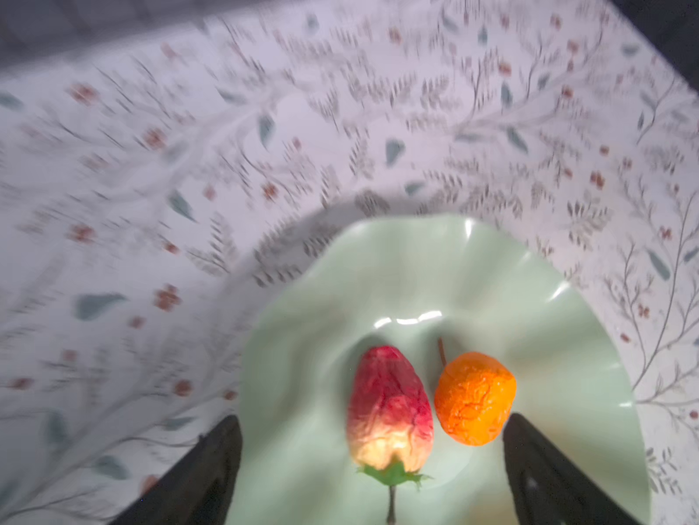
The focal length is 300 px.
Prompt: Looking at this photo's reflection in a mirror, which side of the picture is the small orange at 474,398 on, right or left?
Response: Left.

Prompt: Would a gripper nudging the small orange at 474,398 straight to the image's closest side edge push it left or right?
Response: Right.

